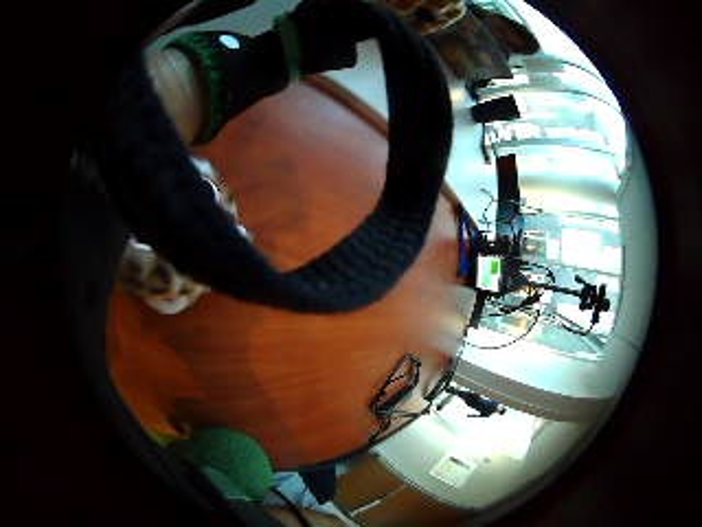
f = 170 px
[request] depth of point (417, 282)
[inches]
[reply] 11
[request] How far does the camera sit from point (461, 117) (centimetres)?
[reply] 31
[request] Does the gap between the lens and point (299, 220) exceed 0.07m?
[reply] Yep
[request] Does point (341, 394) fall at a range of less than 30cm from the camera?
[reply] Yep
